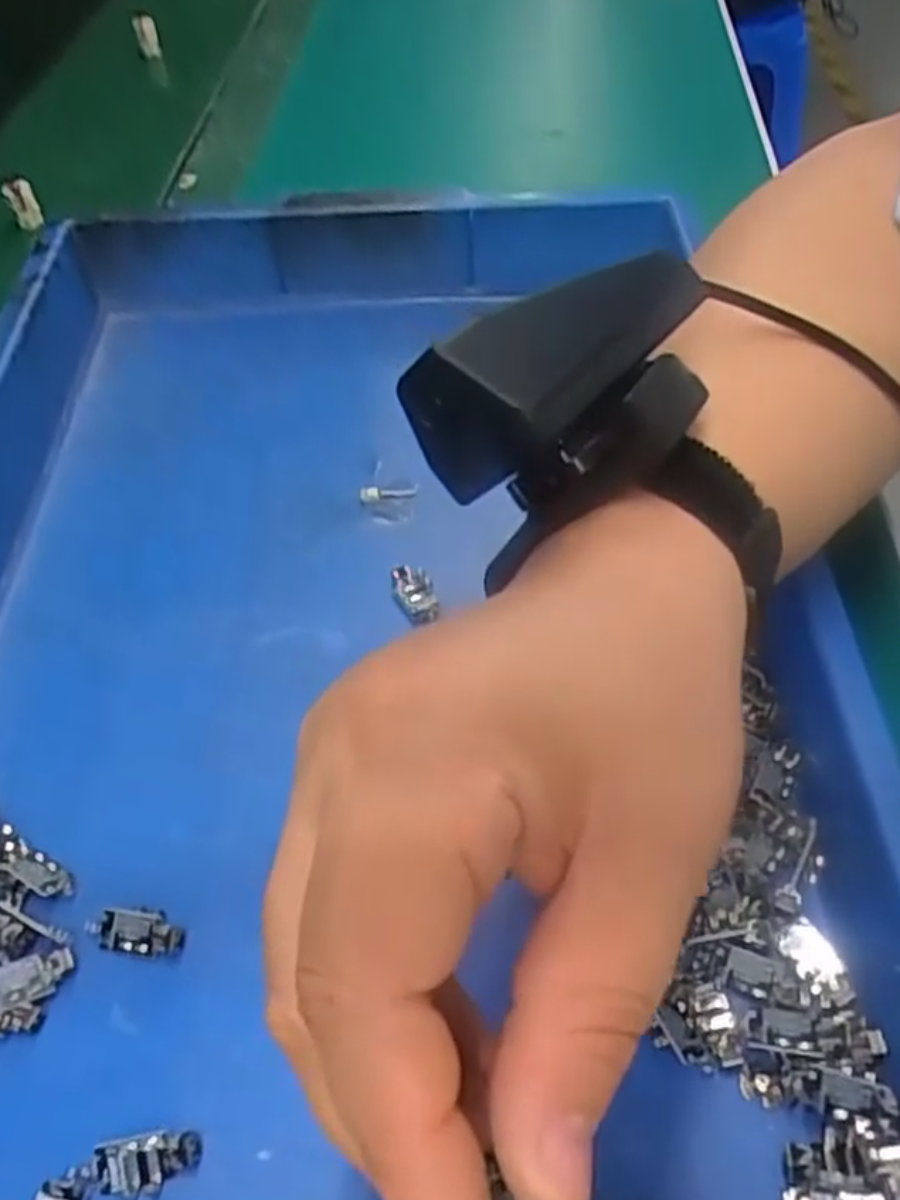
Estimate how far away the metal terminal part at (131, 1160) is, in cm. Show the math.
Edge pixels: (75, 1174), (202, 1147)
True span ≈ 3.1 cm
Span in pixels = √((202 - 75)² + (1174 - 1147)²) = 130 px
Focal length ≈ 960 px
Depth = focal length · true span / span in pixels = 960 · 3.1 / 130 = 22.9 cm
